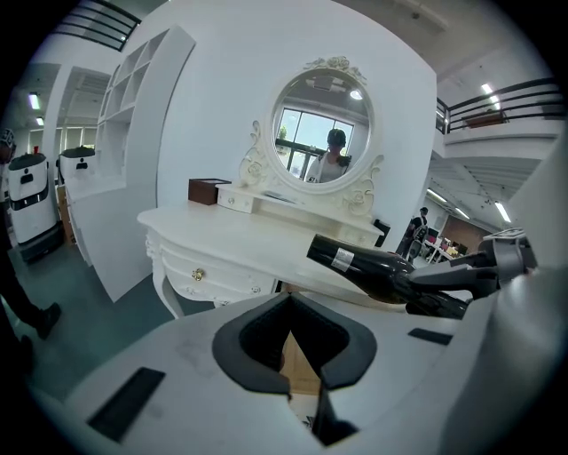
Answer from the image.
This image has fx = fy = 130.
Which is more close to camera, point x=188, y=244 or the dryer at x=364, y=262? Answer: dryer at x=364, y=262
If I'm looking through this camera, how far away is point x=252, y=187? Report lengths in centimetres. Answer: 62
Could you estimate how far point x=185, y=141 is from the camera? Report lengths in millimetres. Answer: 615
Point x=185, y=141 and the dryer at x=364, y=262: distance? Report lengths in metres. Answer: 1.02
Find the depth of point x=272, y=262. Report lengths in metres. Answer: 0.30
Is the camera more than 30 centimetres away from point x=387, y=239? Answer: yep
